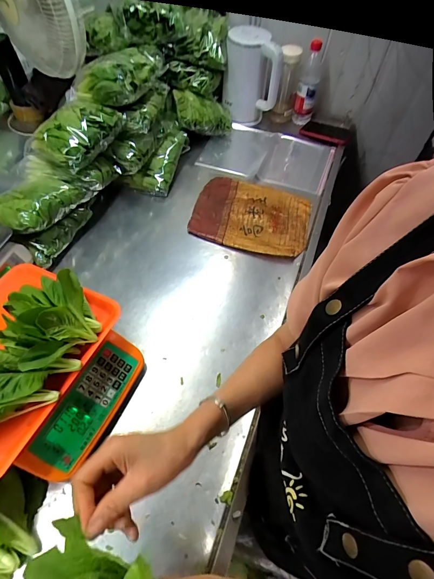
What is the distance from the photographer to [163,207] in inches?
32.65

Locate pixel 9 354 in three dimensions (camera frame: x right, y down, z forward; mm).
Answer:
(-274, 86, 412)

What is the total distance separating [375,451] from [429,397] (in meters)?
0.058

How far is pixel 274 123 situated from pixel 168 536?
109.1 centimetres

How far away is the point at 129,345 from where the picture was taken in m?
0.570

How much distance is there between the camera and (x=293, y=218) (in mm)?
802

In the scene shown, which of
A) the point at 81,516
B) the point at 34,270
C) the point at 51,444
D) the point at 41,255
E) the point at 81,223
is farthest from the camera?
the point at 81,223

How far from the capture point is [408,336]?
0.215 meters

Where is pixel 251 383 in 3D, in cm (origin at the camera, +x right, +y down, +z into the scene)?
(4.4, 11.9, 39.2)

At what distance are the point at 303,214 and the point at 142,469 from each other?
702 millimetres

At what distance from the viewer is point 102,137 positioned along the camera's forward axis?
70.9cm

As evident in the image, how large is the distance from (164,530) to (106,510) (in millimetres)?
249

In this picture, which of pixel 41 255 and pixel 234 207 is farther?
pixel 234 207

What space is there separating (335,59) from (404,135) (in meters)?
0.359

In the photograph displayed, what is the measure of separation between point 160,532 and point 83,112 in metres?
0.805

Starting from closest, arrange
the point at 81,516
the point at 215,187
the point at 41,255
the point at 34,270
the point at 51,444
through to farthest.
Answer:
the point at 81,516 → the point at 51,444 → the point at 34,270 → the point at 41,255 → the point at 215,187

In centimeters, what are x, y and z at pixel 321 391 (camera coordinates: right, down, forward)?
(8.7, 8.5, 25.9)

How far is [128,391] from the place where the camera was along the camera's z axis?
55.6cm

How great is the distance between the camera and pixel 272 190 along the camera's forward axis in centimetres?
85.3

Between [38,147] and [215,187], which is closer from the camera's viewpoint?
[38,147]

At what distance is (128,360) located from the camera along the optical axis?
55.9cm

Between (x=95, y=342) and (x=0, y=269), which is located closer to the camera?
(x=95, y=342)

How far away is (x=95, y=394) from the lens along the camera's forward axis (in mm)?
515
